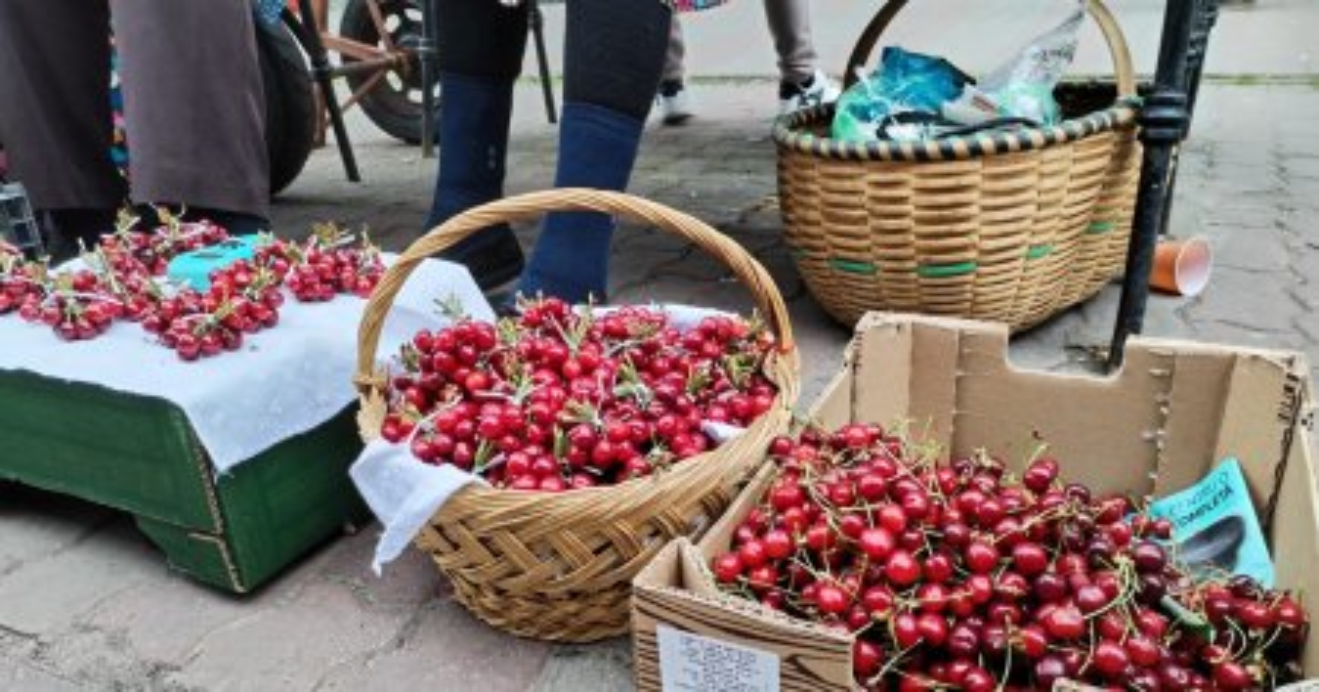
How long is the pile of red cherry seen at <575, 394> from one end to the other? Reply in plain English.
It's about 0.35 m long.

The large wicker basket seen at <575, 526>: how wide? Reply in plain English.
0.39 m, roughly.

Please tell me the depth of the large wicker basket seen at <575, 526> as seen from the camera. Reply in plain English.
Estimated at 1.32 m.

